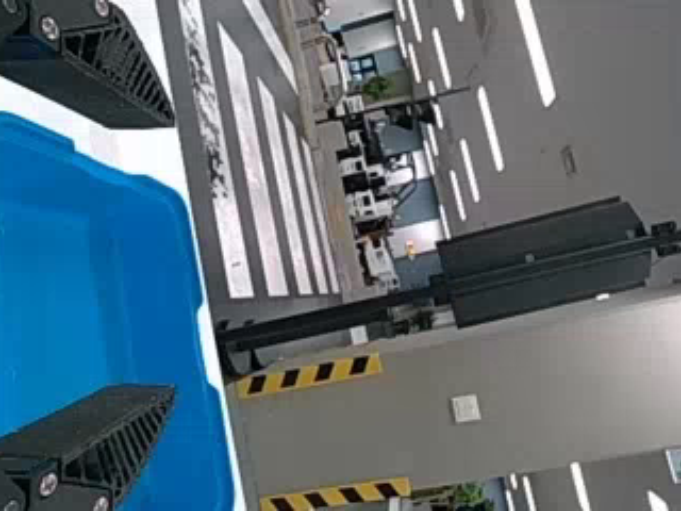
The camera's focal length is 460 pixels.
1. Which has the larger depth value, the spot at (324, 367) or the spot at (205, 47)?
the spot at (205, 47)
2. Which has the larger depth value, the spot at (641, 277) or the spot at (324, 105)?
the spot at (324, 105)
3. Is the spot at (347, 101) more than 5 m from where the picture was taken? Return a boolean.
true
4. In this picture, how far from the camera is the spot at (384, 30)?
7.98 m
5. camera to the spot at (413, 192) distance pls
8.10 m
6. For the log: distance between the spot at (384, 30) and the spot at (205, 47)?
5.66 m
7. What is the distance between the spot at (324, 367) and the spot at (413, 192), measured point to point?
6.05 m
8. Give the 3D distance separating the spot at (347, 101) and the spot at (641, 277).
6.74 m
